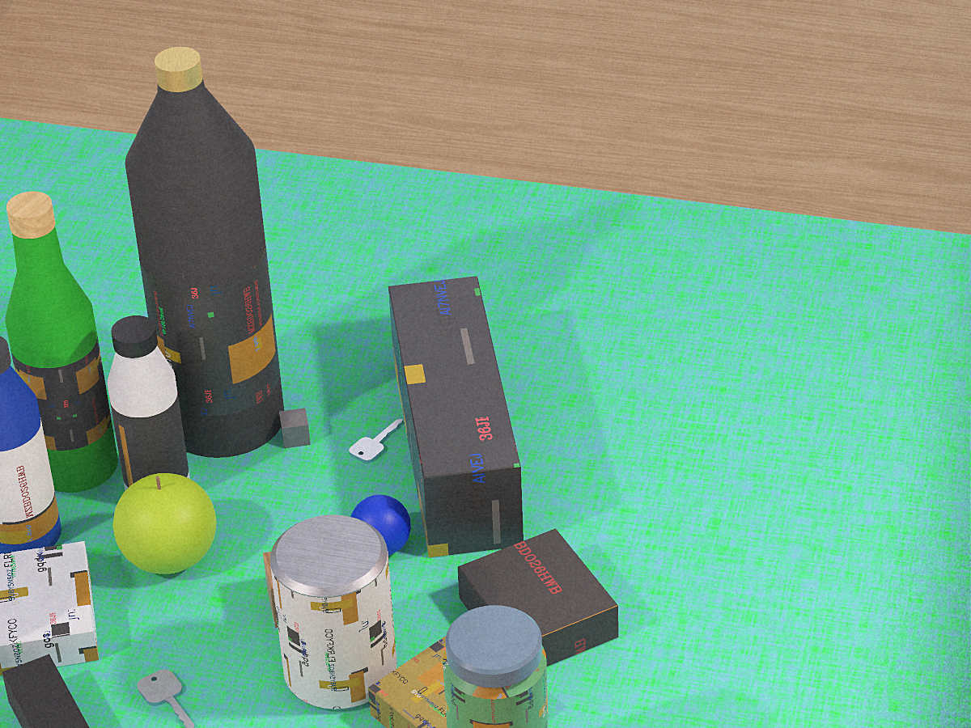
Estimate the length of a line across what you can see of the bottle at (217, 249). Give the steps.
Actual size ~ 8.6 cm
Edges: (139, 260), (264, 243)
Apparent size = sqrt((264 - 139)**2 + (260 - 243)**2) = 126 px
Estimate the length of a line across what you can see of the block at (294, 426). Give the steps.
Actual size ~ 2.6 cm
Edges: (292, 409), (297, 445)
Apparent size = sqrt((297 - 292)**2 + (445 - 409)**2) = 36 px
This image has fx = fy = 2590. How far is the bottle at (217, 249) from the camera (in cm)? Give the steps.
Distance = focal length * actual size / apparent size = 2590 * 8.6 / 126 = 176.8 cm
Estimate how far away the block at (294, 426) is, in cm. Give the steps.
Distance = focal length * actual size / apparent size = 2590 * 2.6 / 36 = 187.1 cm
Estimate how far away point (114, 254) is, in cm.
205.5
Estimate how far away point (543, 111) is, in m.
3.333
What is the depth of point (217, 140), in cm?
171.6
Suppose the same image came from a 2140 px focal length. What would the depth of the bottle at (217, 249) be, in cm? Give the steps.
Distance = focal length * actual size / apparent size = 2140 * 8.6 / 126 = 146.1 cm
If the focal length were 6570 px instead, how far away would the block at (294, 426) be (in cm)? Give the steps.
Distance = focal length * actual size / apparent size = 6570 * 2.6 / 36 = 474.5 cm
